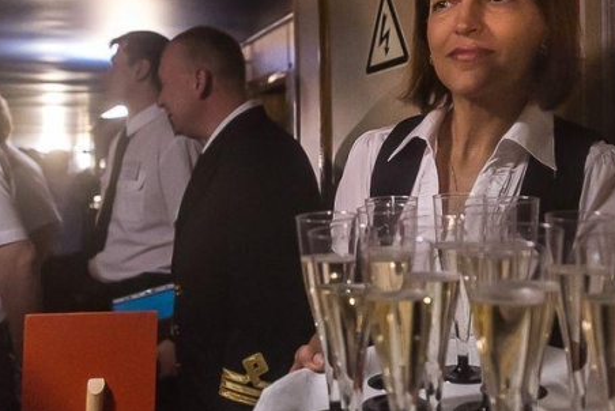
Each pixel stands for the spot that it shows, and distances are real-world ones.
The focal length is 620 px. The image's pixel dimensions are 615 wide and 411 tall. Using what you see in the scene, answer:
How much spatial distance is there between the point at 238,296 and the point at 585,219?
1.28 meters

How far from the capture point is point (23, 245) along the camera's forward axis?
1711 millimetres

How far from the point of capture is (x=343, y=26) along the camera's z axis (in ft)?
7.56

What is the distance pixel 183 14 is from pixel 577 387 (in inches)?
62.8

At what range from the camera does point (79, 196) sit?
1.80 meters

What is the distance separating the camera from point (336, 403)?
2.83 ft

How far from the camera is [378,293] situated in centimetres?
70

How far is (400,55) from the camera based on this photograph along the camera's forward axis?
6.33ft

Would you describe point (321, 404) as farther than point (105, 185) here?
No

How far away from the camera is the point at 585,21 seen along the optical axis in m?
1.29

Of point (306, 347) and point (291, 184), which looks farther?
point (291, 184)

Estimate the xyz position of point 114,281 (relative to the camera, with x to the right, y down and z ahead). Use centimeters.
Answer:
(-53, 21, 183)

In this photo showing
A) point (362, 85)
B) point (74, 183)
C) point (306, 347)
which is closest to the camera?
point (306, 347)

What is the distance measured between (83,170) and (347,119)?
941mm

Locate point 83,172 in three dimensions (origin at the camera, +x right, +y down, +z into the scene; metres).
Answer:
(-0.61, -0.09, 1.81)

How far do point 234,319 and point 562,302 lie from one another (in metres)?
1.22

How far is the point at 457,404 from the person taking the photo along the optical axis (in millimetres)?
897

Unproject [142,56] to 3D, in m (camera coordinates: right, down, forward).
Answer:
(-0.48, -0.44, 1.89)

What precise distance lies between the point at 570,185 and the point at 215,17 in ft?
4.20

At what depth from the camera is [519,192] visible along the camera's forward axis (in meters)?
1.18

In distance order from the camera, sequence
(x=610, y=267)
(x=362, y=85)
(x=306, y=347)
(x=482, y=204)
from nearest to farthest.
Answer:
(x=610, y=267)
(x=482, y=204)
(x=306, y=347)
(x=362, y=85)

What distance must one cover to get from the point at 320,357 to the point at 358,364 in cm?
30
